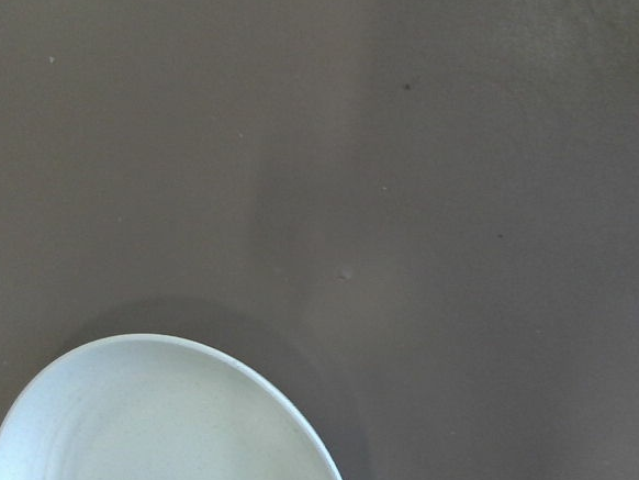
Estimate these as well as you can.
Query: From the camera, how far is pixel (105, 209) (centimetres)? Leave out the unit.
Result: 27.7
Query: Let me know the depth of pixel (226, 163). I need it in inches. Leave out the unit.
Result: 10.2
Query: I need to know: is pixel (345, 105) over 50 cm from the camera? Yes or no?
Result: No.
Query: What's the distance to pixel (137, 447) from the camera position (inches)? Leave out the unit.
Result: 10.7
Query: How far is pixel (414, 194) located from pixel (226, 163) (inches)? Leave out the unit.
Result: 3.8
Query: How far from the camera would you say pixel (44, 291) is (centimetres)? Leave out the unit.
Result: 28.9
